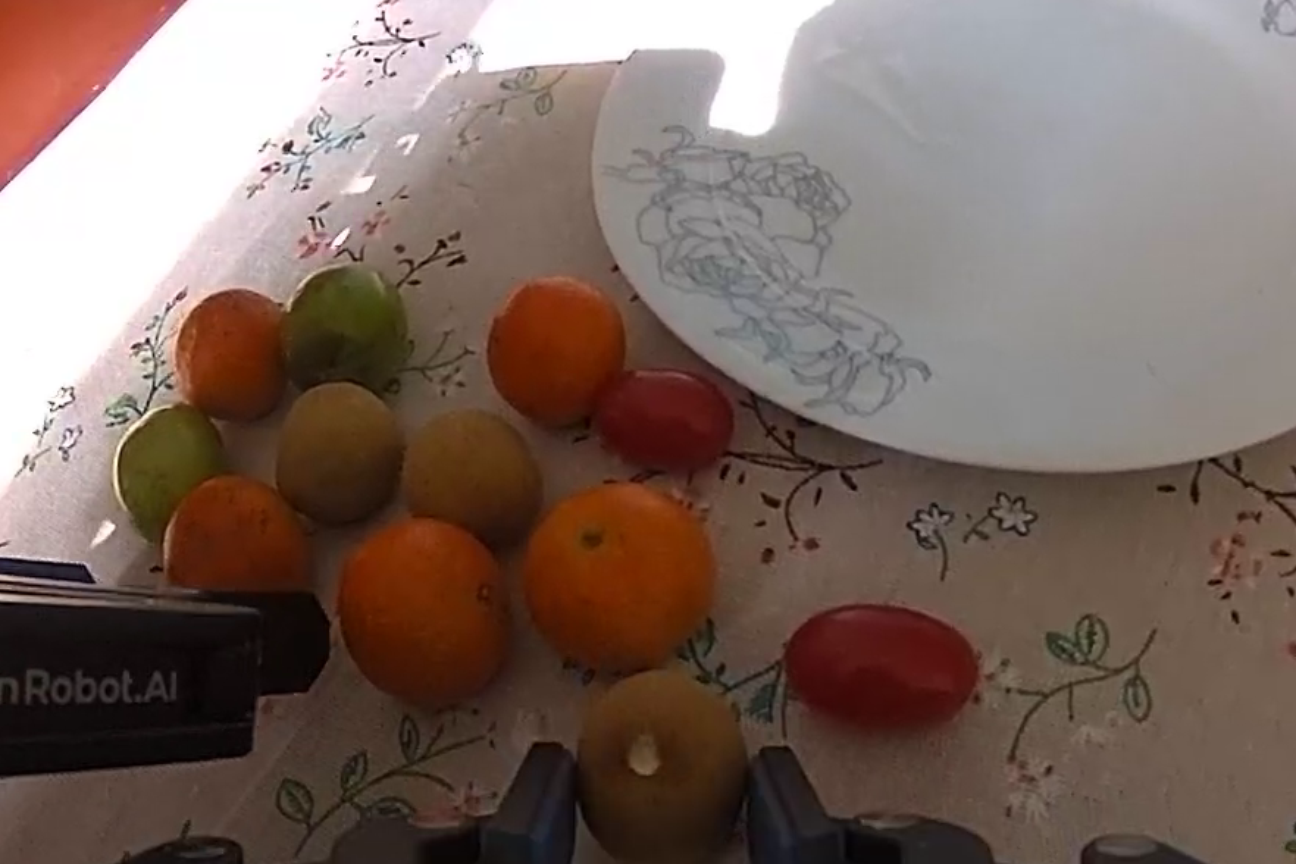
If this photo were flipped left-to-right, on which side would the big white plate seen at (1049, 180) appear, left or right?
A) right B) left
B

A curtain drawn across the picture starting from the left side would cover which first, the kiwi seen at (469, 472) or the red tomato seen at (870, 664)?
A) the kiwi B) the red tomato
A

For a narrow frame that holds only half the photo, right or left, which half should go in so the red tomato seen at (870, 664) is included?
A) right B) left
A

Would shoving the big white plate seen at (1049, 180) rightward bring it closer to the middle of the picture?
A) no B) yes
A

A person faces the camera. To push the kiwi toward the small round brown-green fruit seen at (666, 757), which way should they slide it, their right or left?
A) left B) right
A

